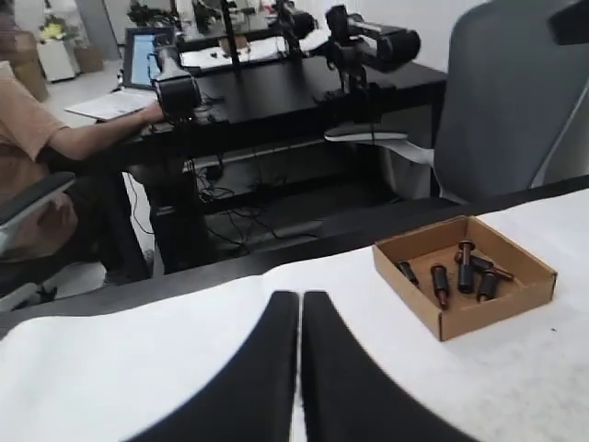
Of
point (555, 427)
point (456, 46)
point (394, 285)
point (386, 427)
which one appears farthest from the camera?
point (456, 46)

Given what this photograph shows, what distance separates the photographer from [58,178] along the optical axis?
121.7cm

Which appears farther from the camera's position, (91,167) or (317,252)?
(91,167)

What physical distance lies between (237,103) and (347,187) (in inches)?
37.97

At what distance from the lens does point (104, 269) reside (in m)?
1.741

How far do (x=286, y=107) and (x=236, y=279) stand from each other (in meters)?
0.667

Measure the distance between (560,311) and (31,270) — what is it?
130.7cm

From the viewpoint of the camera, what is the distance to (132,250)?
4.633 ft

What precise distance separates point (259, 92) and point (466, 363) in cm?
102.3

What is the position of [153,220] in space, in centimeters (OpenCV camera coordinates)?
(-49.2, 6.6, 157.9)

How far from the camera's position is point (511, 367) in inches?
16.60

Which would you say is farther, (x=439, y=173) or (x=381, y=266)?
(x=439, y=173)

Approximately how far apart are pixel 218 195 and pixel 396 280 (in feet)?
5.387

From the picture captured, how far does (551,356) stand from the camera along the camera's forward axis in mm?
427

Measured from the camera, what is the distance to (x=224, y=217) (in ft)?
6.611

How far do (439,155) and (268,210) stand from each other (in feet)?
3.225

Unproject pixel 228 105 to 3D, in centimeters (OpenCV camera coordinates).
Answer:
(-18.2, -26.2, 124.1)

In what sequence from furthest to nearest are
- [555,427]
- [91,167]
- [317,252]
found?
1. [91,167]
2. [317,252]
3. [555,427]

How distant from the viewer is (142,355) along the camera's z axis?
51.2cm

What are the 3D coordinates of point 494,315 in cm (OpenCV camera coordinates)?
(20.2, 11.5, 46.4)

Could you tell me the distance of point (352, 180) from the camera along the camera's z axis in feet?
6.867

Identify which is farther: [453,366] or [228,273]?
[228,273]

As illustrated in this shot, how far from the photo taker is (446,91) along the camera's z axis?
113.9 cm
